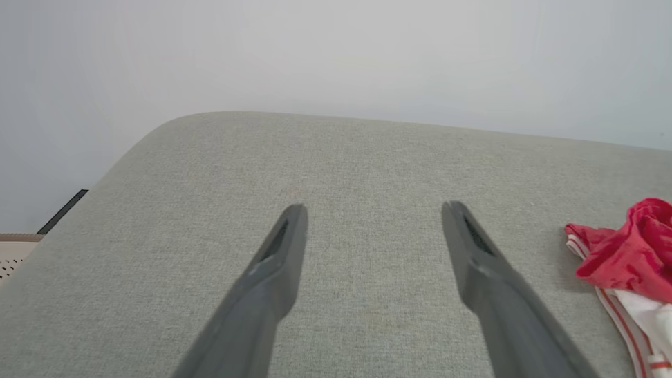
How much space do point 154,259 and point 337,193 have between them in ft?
0.527

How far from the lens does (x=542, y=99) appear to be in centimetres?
54.2

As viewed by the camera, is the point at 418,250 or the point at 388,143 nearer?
the point at 418,250

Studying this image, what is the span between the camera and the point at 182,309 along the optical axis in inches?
10.01

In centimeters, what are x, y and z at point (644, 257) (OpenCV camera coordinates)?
(21.3, 4.9, 21.1)

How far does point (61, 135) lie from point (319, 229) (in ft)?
1.939

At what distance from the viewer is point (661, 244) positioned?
0.208 m

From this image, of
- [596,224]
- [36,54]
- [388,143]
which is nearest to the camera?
[596,224]

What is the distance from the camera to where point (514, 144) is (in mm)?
405

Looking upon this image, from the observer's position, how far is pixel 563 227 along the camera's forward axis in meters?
0.296

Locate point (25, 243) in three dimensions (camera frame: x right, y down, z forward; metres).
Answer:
(-0.485, 0.085, 0.573)

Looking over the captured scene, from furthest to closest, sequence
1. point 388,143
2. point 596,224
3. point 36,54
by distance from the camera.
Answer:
point 36,54
point 388,143
point 596,224

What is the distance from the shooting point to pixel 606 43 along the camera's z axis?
47.3 cm

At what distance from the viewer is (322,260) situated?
0.280m

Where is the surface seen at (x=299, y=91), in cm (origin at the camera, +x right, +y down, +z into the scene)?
(-6.1, -16.3, 56.6)

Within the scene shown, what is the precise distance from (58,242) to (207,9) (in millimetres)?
358

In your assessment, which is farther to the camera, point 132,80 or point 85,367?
point 132,80

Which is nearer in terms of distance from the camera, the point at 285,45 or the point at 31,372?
the point at 31,372

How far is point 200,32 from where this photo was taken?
510 mm

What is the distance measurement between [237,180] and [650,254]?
0.356m

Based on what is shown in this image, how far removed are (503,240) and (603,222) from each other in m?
0.110

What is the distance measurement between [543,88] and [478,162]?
0.281 meters

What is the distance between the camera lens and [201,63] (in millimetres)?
540
